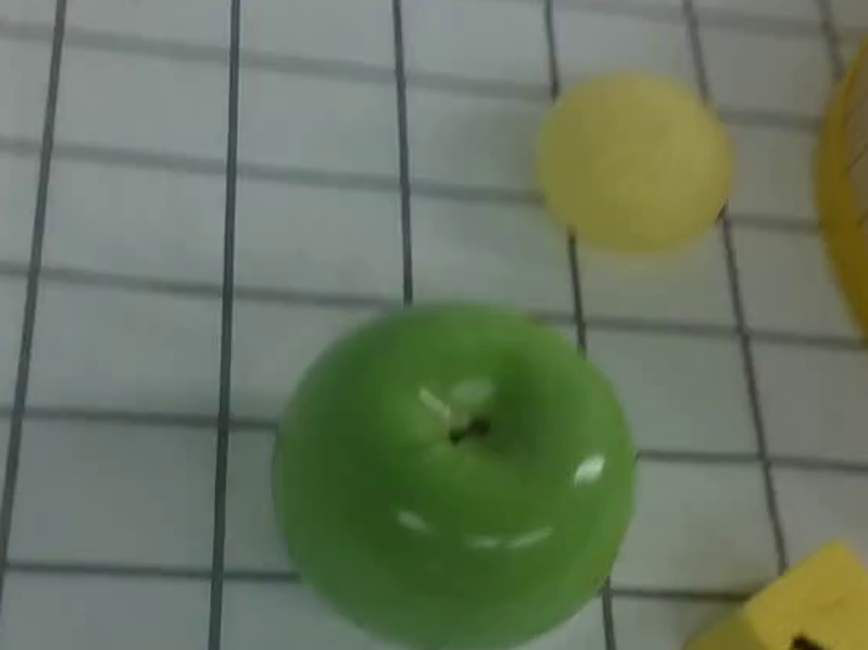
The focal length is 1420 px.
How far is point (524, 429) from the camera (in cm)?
29.3
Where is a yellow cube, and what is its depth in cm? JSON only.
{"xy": [826, 612], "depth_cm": 32.5}
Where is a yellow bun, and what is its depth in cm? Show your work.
Position in the image: (634, 160)
Edge pixels: (536, 165), (731, 165)
Apparent span = 731 - 536 = 195 px
Real span ~ 5.3 cm
Depth = focal length * real span / apparent span = 1420 * 5.3 / 195 = 38.6 cm
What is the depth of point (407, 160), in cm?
40.1
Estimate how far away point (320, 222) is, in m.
0.385
